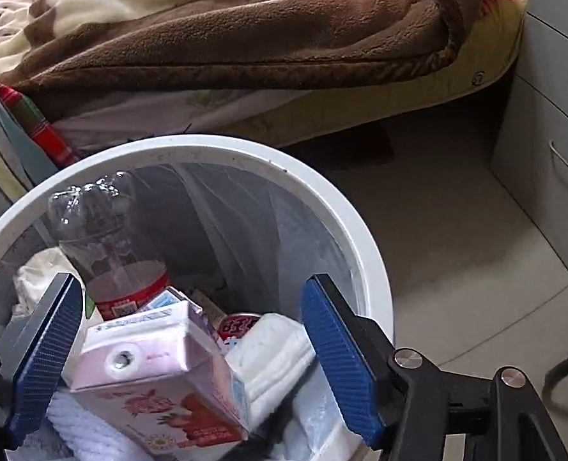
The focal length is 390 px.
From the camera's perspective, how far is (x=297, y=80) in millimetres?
479

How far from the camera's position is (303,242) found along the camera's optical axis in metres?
0.230

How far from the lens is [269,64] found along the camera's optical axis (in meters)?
0.473

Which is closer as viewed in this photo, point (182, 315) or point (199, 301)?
point (182, 315)

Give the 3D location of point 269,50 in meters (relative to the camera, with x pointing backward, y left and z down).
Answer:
(-0.471, 0.011, -0.231)

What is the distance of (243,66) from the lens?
1.520 feet

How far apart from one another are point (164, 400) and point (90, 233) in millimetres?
117

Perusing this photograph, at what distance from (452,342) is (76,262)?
0.653 metres

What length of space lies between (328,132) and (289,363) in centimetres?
46.4

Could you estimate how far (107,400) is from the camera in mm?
131

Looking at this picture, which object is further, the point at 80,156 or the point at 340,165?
the point at 340,165

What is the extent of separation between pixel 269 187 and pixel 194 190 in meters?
0.058

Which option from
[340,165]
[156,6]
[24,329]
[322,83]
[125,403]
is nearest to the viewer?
[24,329]

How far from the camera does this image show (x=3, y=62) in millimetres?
478

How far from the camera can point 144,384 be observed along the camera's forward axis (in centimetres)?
12.7

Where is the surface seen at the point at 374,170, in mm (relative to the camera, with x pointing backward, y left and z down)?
(-909, -218, -134)

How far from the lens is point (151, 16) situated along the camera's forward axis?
0.550 metres

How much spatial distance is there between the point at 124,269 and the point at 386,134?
88.8 centimetres

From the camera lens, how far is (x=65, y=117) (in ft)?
1.447

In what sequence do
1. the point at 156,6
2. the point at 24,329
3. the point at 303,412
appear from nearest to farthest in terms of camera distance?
the point at 24,329 < the point at 303,412 < the point at 156,6

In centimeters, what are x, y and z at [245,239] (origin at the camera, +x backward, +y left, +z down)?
(-26.9, 2.7, 0.6)

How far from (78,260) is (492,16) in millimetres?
746

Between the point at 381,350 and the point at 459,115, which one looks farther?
the point at 459,115
